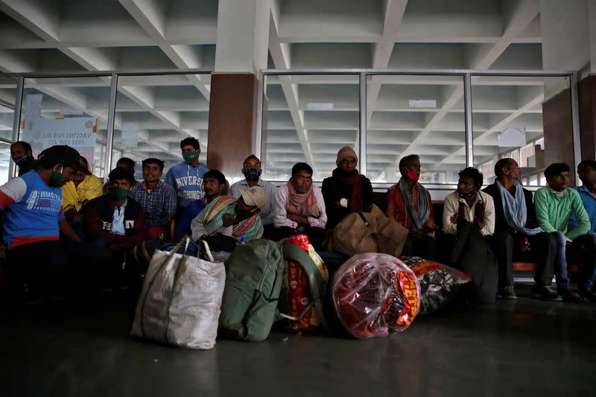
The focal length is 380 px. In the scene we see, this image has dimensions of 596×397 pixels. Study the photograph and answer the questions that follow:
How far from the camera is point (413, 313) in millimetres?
2168

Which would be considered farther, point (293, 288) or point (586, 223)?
point (586, 223)

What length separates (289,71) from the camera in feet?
16.3

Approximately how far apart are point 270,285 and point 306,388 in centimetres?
74

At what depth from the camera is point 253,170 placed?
3947mm

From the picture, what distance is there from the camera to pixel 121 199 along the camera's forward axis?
3549mm

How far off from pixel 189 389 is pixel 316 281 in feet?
3.22

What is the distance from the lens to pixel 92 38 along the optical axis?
290 inches

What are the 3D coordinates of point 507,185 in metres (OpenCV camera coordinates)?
(2.13, -0.14, 3.91)

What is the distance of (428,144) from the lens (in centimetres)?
930

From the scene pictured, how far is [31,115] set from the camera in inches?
212

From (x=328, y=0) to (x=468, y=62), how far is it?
11.4ft

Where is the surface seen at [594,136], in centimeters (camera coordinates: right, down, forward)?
(345, -72, 447)

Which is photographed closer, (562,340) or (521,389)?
(521,389)

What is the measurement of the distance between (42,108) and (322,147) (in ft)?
18.3

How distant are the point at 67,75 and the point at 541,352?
6.14m

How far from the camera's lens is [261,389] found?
1.36 m

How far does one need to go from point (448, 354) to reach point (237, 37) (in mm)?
4275

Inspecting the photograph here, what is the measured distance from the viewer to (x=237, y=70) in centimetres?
471

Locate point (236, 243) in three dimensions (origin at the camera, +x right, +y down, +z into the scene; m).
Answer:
(-0.49, 0.36, 3.07)

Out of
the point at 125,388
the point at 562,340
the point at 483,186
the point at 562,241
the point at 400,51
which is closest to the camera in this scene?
the point at 125,388

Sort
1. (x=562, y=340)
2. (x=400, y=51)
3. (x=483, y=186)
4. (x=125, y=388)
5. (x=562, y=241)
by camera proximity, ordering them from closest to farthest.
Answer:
(x=125, y=388) < (x=562, y=340) < (x=562, y=241) < (x=483, y=186) < (x=400, y=51)
